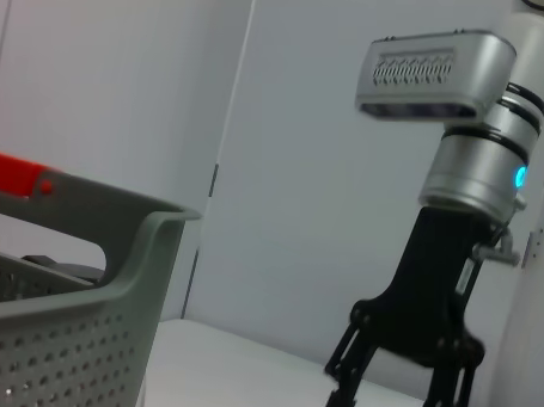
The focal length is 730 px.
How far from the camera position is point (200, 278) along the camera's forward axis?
38.03 inches

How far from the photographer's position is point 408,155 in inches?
34.52

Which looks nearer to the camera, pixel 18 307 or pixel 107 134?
pixel 18 307

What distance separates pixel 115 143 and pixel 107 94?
54 millimetres

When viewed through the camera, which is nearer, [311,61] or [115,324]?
[115,324]

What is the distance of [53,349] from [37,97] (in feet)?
1.284

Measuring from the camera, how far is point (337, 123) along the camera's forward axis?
2.974ft

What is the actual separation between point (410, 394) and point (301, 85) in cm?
40.4

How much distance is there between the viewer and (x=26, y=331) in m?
0.289

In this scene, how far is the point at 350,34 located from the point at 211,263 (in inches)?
13.53

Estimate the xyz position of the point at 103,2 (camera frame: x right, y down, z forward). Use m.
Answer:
(-0.159, -0.190, 0.706)

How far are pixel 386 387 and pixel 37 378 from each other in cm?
62.3

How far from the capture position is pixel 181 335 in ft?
2.898

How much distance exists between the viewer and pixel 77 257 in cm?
76.8

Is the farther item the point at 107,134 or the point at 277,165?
the point at 277,165

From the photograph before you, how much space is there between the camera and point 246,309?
94.4 centimetres

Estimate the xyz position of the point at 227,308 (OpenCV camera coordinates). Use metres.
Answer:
(-0.058, 0.138, 0.953)

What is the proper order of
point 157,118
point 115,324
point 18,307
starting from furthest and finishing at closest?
point 157,118 > point 115,324 > point 18,307

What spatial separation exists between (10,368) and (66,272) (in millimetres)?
230

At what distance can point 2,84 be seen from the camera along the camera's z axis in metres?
0.612

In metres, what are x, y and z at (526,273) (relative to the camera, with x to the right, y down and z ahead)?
(0.300, 0.083, 0.851)

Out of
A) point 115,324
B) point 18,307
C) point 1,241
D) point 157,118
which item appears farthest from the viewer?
point 157,118

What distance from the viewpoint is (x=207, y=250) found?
96.3cm
